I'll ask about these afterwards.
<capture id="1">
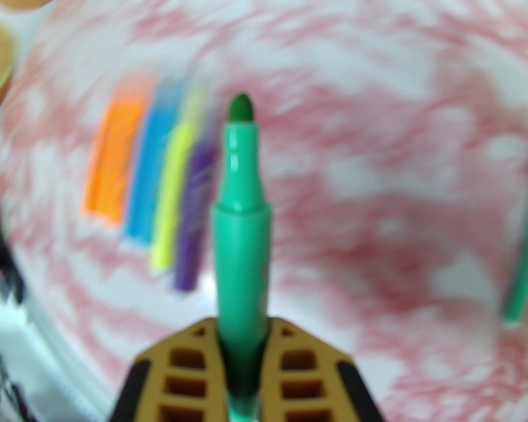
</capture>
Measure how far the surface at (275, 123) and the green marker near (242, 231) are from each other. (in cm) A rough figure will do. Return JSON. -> {"result_cm": 11}
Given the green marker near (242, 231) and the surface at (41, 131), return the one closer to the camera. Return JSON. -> {"result": "green marker near (242, 231)"}
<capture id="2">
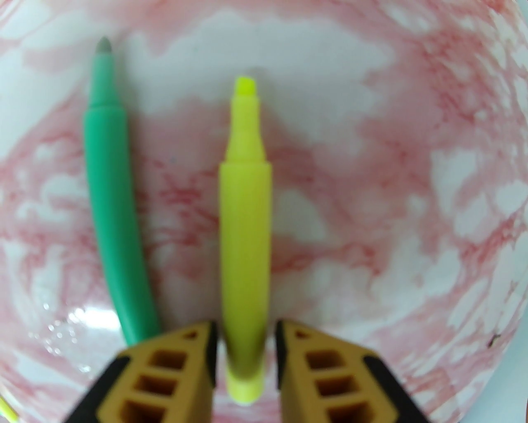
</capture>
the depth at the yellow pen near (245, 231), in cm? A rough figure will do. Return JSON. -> {"result_cm": 8}
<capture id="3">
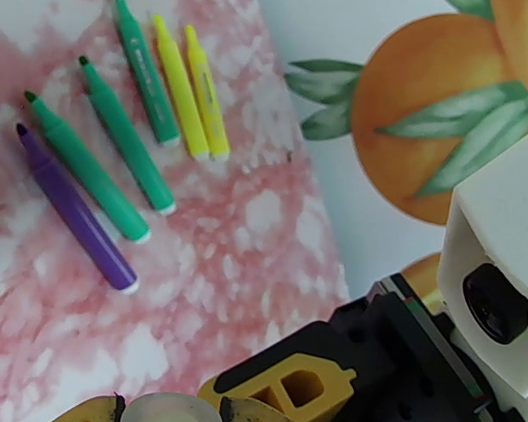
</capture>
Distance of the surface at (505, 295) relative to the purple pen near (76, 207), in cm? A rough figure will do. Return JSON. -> {"result_cm": 26}
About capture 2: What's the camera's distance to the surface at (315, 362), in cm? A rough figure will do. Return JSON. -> {"result_cm": 7}
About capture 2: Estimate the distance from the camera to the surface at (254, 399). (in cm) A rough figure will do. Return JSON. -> {"result_cm": 9}
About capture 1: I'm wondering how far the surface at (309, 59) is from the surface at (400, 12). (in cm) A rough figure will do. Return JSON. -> {"result_cm": 8}
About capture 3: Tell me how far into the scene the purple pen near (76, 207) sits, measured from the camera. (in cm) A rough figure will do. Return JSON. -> {"result_cm": 32}
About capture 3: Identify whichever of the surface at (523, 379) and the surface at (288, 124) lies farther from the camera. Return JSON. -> {"result": "surface at (288, 124)"}
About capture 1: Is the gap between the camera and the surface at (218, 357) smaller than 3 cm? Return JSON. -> {"result": false}
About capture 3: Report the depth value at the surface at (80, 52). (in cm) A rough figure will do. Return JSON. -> {"result_cm": 36}
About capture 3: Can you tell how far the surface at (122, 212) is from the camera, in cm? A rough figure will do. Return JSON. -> {"result_cm": 35}
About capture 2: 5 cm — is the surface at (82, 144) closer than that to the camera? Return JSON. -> {"result": false}
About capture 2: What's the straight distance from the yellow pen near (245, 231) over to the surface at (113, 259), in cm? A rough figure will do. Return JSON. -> {"result_cm": 4}
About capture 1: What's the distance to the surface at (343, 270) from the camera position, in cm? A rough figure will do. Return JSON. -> {"result_cm": 14}
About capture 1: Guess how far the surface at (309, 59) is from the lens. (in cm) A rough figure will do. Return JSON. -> {"result_cm": 15}
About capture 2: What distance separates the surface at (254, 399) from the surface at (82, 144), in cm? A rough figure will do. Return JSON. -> {"result_cm": 12}
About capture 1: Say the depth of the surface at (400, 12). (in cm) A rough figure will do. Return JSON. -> {"result_cm": 13}
